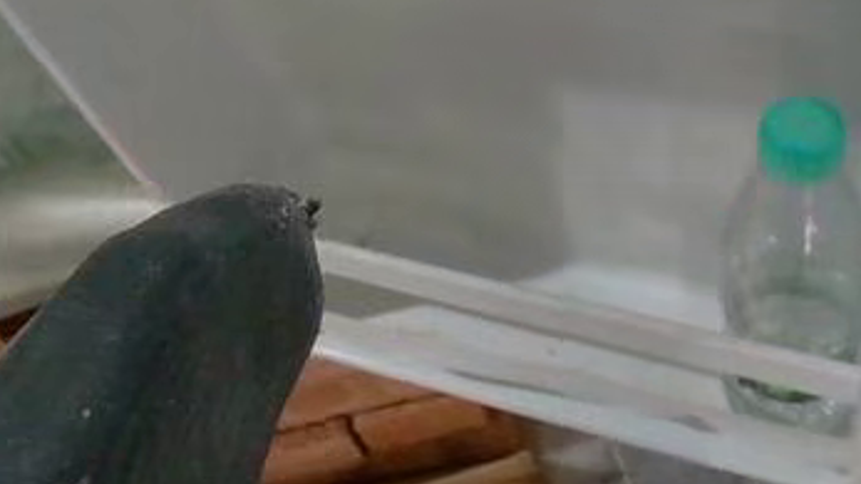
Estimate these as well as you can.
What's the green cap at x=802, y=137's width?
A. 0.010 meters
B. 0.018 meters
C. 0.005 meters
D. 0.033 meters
D.
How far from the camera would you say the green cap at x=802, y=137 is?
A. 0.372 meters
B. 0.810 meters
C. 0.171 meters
A.
